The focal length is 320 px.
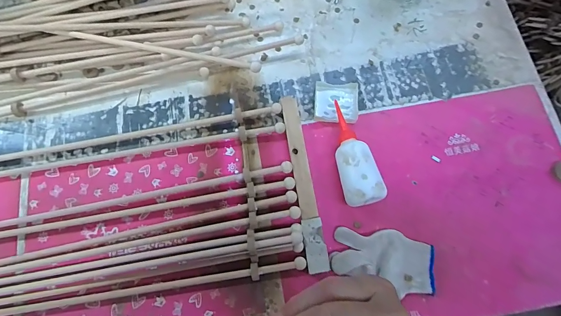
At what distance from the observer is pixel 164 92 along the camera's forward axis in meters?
0.584

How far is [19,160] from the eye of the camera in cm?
54.6

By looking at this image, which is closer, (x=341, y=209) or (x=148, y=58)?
(x=341, y=209)

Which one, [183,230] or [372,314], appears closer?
[372,314]

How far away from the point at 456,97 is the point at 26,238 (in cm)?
75.8

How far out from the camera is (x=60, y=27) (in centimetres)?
57.7

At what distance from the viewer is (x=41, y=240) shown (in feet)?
1.668

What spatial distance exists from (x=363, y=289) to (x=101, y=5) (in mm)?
681

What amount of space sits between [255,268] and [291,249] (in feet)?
0.198

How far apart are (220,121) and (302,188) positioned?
18.7 centimetres

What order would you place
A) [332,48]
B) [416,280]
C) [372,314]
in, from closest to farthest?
[372,314], [416,280], [332,48]

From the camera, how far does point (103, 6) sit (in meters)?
0.612

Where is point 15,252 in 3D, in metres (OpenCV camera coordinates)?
(-0.416, 0.148, 0.504)

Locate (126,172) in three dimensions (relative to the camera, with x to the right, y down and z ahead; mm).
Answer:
(-261, 25, 542)

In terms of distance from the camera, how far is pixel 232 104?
1.889ft

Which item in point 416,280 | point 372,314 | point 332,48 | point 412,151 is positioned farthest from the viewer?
point 332,48

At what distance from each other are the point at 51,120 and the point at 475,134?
2.439 ft

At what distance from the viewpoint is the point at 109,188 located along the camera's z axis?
0.534 meters

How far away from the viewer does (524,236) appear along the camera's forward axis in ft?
1.637

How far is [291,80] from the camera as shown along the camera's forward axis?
1.946 feet

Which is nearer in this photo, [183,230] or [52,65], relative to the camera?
[183,230]

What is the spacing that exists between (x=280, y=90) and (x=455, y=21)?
371 mm

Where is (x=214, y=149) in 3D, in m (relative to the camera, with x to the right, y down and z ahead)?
(-0.113, -0.014, 0.554)
